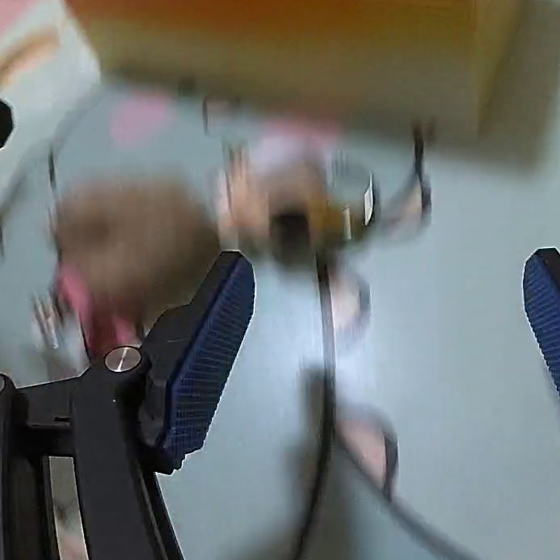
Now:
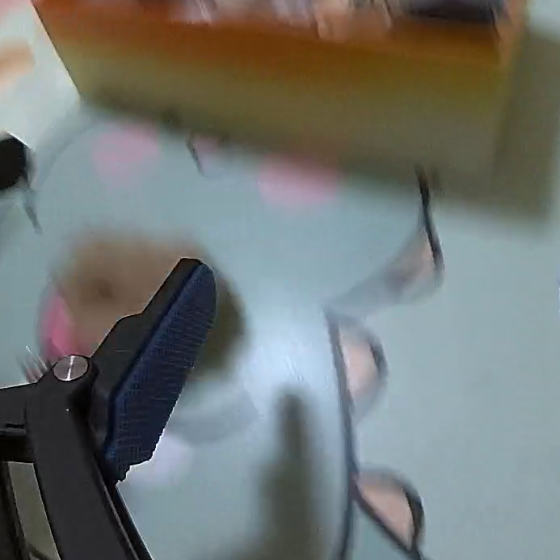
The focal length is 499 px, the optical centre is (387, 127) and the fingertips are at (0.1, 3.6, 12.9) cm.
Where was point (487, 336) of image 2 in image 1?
[472, 280]
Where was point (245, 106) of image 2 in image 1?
[252, 68]
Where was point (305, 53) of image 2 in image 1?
[306, 16]
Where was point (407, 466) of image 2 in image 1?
[387, 405]
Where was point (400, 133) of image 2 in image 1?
[393, 87]
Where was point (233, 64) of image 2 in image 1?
[242, 30]
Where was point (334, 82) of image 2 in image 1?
[330, 40]
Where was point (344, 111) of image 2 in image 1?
[341, 68]
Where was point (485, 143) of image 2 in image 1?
[472, 94]
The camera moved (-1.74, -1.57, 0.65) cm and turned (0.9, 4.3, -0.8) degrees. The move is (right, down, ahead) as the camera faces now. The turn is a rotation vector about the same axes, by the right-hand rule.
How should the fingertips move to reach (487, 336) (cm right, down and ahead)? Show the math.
In image 1: (472, 280)
Lens distortion: too large to triangulate
Estimated depth ≈ 15.3 cm
Right of the camera ≈ 3.3 cm
Down from the camera ≈ 6.9 cm
Offset = (right, down, depth) - fingertips = (3.3, 6.9, 15.3) - (0.1, 3.6, 12.9) = (3.2, 3.3, 2.4) cm
Is that point where the fingertips would close? no
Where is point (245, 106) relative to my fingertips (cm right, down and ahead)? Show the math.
In image 1: (252, 68)
Lens distortion: small
With the camera's turn undone = (252, 68) rotated by (-0.9, -4.3, 0.8) degrees = (212, 72)
Disparity in y = 72 - 106 = -34 px
Pixels from centre = 72 - 127 = -55 px
Depth = (focal length * move down - pixels from centre * move ahead) / disparity = (499 * (-1.57) - (-55) * 0.65) / (-34) = (-783.43 - (-35.75)) / (-34) = -747.68 / (-34) = 22.0 cm
Right of the camera ≈ -6.5 cm
Down from the camera ≈ -1.0 cm
Offset = (right, down, depth) - fingertips = (-6.5, -1.0, 22.0) - (0.1, 3.6, 12.9) = (-6.6, -4.6, 9.1) cm
Is that point where the fingertips would close? no
